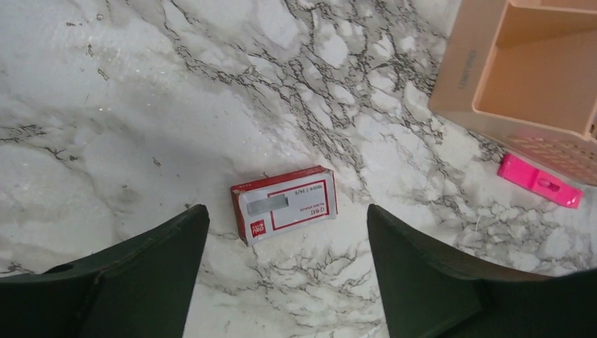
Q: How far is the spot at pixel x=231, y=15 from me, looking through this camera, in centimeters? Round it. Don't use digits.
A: eighteen centimetres
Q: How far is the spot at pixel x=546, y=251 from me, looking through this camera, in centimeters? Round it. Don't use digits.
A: forty centimetres
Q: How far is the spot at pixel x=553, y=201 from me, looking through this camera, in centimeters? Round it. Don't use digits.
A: thirty-eight centimetres
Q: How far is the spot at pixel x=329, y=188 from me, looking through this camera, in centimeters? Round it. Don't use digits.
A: twenty-two centimetres
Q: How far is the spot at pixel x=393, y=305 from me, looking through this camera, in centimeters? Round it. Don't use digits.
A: eleven centimetres
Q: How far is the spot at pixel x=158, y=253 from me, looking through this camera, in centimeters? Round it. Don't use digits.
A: ten centimetres
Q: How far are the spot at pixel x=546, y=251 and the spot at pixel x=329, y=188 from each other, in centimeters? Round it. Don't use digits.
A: thirty-seven centimetres
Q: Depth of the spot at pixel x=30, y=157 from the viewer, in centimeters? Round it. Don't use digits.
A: sixteen centimetres
